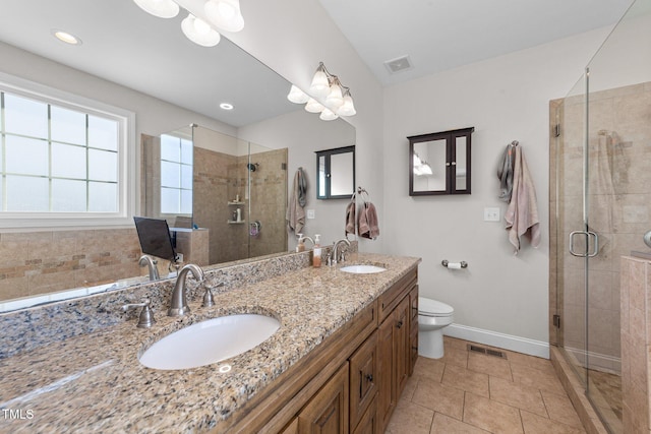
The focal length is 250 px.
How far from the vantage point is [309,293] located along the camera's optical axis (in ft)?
3.51

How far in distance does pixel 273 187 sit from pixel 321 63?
93cm

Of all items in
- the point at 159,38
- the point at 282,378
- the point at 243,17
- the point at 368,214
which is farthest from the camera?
the point at 368,214

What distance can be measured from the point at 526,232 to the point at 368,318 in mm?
1792

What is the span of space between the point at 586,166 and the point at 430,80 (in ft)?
4.81

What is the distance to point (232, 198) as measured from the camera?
1.19 metres

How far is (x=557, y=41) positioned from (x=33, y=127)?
313 cm

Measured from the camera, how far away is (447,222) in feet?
7.95

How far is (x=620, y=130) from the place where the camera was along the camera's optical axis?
4.79ft

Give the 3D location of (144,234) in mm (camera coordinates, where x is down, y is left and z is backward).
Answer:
(57, 599, -838)

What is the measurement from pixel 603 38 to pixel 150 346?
3.28 metres

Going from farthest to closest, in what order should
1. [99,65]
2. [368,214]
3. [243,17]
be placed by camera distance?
[368,214] → [243,17] → [99,65]

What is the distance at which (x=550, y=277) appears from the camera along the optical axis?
2.05m

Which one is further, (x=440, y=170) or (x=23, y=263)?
(x=440, y=170)

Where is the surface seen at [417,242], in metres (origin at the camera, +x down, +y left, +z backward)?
(0.26, -0.93, -2.56)

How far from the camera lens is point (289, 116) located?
1.52 m

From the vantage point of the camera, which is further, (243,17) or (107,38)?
(243,17)

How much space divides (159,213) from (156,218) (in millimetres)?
19

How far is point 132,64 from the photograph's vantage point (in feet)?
2.67

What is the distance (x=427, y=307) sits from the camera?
200 cm

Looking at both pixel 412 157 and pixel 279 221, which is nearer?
pixel 279 221

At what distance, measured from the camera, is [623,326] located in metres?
1.07

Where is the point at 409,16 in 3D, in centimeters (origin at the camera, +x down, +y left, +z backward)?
(-143, -60, -181)
